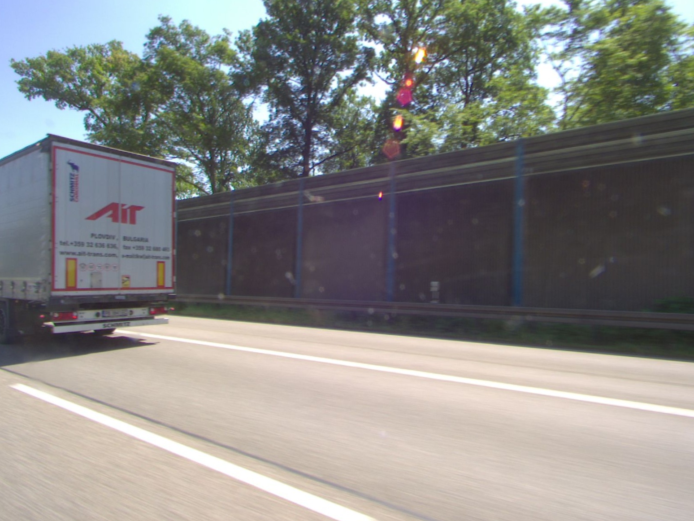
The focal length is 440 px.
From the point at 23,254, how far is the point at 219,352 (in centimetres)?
451

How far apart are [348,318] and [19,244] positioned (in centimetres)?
853

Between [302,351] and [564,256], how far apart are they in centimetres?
692

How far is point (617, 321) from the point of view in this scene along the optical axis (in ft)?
29.5

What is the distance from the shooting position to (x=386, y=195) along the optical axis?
14.3m

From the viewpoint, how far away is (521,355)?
8.30m

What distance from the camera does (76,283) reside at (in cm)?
831

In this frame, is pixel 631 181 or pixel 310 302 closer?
pixel 631 181

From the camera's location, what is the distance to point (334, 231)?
1550 cm

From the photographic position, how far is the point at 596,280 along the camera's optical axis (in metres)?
10.5

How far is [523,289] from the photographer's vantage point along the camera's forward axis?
11.5 meters

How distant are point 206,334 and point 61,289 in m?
3.93

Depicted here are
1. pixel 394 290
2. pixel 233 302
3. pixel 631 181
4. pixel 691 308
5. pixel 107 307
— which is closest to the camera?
pixel 691 308

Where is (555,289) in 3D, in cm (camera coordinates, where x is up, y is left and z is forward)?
(-70, -528, 1101)

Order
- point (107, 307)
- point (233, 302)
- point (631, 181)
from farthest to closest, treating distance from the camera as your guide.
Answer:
point (233, 302) > point (107, 307) > point (631, 181)

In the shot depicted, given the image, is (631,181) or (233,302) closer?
(631,181)

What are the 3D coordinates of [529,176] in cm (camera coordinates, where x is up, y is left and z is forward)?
(213, -484, 1157)

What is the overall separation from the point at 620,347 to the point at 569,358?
2.00m

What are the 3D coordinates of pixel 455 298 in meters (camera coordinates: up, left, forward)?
(-1.06, -3.13, 12.60)

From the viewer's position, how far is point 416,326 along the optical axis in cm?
1231

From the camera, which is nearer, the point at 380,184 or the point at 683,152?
the point at 683,152

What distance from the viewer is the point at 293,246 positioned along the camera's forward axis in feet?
54.5

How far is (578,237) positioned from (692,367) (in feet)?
14.0
